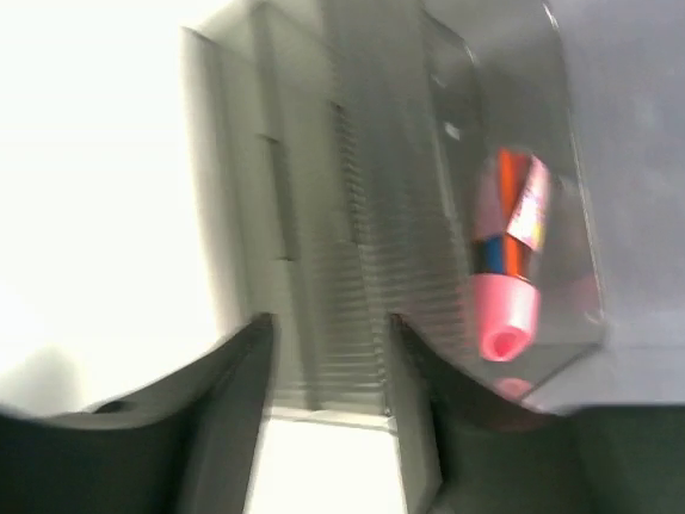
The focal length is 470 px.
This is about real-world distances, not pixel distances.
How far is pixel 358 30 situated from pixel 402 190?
0.267ft

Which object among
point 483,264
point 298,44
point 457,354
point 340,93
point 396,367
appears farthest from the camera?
point 483,264

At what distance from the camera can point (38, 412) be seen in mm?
209

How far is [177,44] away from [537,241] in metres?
0.252

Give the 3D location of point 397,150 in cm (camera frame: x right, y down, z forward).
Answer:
(2.4, -4.5, 20.2)

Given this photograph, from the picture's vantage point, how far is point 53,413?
0.213m

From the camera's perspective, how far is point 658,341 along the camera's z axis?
0.911ft

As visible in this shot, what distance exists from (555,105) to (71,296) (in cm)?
32.0

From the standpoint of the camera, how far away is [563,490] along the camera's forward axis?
0.110 feet

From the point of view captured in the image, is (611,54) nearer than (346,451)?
Yes

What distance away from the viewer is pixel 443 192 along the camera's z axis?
19.1cm

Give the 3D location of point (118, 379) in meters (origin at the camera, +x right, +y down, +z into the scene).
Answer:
(-0.114, 0.063, 0.236)

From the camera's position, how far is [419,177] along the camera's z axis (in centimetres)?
19.5

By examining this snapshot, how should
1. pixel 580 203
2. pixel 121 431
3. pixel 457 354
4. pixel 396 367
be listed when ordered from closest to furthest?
pixel 121 431
pixel 396 367
pixel 457 354
pixel 580 203

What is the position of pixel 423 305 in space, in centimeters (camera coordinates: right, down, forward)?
(3.3, 2.0, 18.8)

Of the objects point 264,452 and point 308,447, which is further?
point 308,447

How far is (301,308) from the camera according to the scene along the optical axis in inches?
9.17

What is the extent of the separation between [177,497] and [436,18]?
35.5cm

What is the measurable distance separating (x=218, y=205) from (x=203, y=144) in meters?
0.041

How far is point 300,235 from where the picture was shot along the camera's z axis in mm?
233

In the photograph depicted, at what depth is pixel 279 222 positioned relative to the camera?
24.3 cm

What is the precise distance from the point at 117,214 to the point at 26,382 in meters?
0.092

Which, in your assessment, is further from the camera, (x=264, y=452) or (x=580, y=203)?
(x=580, y=203)
